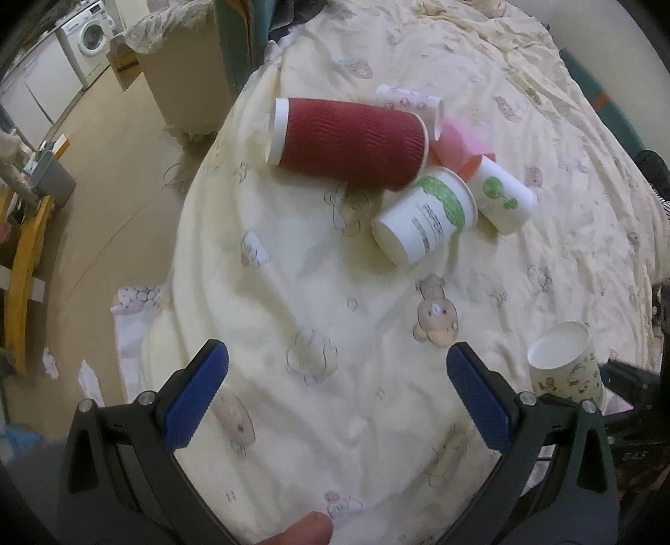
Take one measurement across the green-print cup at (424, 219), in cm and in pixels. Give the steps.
Actual span ≈ 5.6 cm
Opposite edges: (406, 188), (440, 244)
Span in pixels = √((440 − 406)² + (244 − 188)²) = 66 px
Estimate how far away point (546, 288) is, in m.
0.27
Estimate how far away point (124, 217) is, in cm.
71.9
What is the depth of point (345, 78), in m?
0.27
